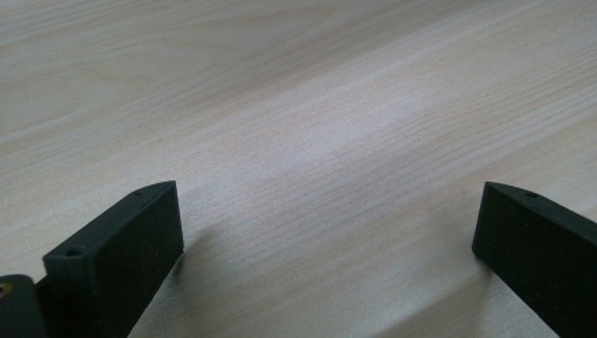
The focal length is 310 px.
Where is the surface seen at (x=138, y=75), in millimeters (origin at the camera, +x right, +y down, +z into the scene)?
(-96, -56, 181)

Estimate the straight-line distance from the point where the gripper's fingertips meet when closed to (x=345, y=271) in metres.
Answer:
0.04

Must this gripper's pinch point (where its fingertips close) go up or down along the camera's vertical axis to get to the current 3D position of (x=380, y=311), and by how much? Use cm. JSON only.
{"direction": "down", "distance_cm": 4.7}

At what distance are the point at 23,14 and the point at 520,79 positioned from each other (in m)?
0.33

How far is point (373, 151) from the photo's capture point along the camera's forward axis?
15.1 cm

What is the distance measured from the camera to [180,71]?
7.18 inches

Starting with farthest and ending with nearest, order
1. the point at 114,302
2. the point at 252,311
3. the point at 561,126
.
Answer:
the point at 561,126, the point at 252,311, the point at 114,302

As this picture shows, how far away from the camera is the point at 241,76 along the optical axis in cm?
17.9

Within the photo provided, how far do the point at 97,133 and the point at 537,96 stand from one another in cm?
23.9

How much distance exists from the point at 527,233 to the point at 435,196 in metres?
0.06

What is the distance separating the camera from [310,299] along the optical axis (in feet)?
0.39

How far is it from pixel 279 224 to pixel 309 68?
97mm

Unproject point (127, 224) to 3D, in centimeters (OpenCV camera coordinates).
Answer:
(-4.0, 1.3, 7.1)

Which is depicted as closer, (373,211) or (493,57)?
(373,211)

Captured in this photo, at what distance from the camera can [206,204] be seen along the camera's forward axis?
0.458 ft

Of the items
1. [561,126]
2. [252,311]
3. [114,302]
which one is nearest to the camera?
[114,302]

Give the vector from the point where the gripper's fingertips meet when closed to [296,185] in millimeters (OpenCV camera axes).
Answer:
(-11, 0, 30)

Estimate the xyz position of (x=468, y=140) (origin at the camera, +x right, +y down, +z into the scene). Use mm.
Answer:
(86, -15, 154)

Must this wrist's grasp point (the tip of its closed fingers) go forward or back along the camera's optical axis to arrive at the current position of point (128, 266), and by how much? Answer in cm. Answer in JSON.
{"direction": "back", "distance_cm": 4.2}

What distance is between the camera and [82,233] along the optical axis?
6.7cm

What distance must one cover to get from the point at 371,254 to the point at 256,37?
14.9 cm

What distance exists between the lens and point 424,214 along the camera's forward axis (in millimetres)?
135

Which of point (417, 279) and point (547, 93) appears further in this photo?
point (547, 93)

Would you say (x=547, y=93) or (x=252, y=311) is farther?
(x=547, y=93)

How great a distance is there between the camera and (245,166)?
149 mm

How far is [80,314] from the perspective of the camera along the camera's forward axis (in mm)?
62

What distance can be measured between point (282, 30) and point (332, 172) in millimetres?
109
